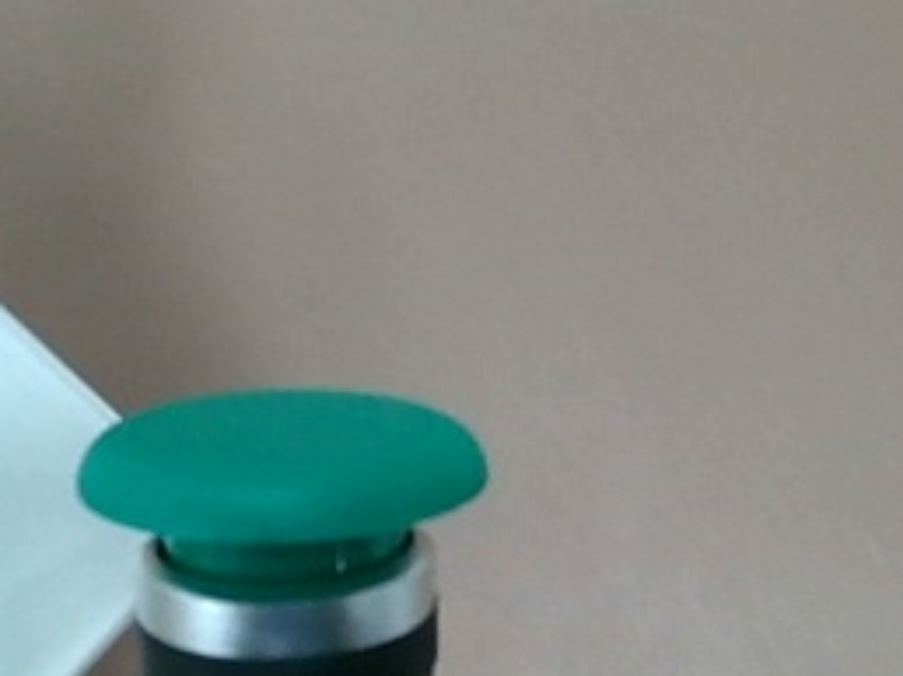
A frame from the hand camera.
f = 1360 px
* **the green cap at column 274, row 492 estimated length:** 39 millimeters
